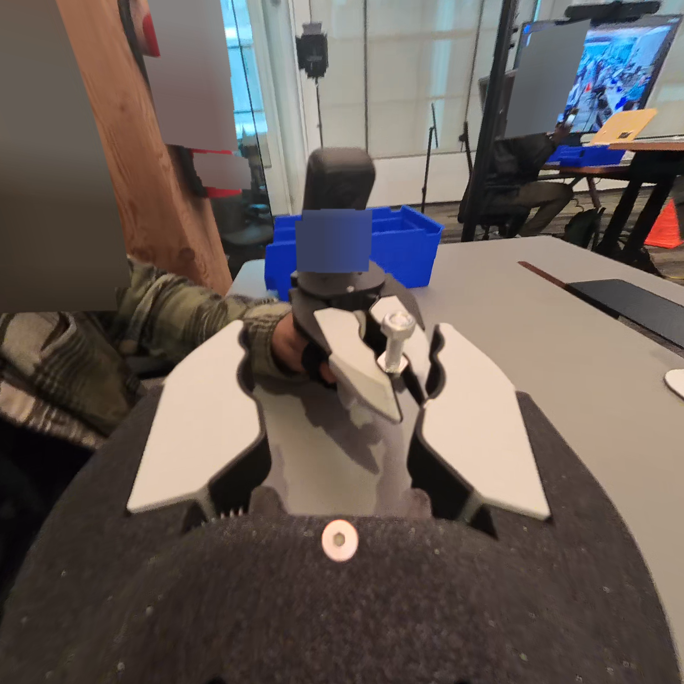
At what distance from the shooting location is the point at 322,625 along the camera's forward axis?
0.040 metres

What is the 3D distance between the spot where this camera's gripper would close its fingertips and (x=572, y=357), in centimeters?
33.2

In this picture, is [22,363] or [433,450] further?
[22,363]

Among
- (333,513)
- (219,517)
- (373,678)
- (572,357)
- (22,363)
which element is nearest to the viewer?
(373,678)

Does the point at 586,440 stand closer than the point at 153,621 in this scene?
No

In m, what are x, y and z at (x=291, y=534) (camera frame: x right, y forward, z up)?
(-0.009, 0.050, -0.033)

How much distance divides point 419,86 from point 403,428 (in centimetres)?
545.1

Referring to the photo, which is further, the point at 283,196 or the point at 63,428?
the point at 283,196

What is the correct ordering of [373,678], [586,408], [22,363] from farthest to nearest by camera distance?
[586,408] > [22,363] > [373,678]

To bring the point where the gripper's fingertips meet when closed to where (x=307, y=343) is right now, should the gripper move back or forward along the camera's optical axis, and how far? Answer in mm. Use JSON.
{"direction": "forward", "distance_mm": 89}

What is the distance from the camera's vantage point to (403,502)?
0.210 metres

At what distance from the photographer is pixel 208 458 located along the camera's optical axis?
66 millimetres

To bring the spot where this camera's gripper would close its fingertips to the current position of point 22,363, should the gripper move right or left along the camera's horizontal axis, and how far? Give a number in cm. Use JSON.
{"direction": "left", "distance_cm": 26.5}

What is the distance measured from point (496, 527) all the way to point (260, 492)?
0.047 m

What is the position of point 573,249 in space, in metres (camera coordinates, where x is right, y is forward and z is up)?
(0.506, 0.629, 0.203)

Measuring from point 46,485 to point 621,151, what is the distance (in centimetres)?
281.7

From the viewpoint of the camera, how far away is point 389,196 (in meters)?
4.828

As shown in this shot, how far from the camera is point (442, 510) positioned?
70 millimetres

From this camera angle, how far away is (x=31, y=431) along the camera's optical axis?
0.795 ft

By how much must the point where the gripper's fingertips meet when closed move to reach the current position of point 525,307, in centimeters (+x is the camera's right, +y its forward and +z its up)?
(27.7, 29.0, 4.2)

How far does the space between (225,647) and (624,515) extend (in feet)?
0.897

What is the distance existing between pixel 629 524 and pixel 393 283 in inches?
9.07

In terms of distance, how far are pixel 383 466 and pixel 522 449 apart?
18.4 cm

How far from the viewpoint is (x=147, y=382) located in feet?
1.457

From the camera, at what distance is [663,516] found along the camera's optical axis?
0.194 meters

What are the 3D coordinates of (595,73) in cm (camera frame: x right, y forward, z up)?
(281.0, 317.7, 297.1)

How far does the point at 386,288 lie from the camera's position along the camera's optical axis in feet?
0.752
